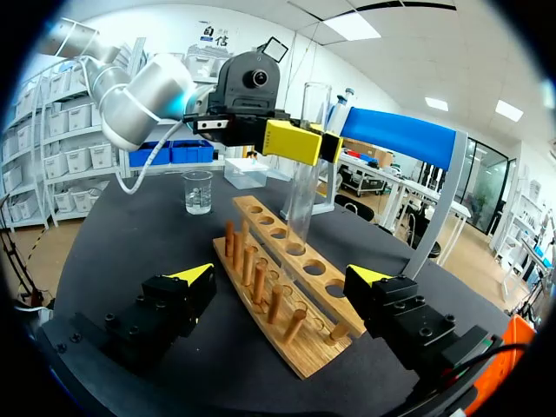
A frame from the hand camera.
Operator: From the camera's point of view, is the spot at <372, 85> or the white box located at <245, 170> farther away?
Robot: The spot at <372, 85> is farther.
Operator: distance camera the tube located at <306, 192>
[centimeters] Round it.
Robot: 15 cm, roughly.
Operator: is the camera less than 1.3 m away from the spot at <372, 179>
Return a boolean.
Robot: false
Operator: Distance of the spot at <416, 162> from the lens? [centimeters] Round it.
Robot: It's about 437 cm away.
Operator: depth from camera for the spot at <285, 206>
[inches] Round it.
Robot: Maybe 16 in.
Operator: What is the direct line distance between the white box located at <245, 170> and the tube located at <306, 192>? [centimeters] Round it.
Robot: 40 cm or so.
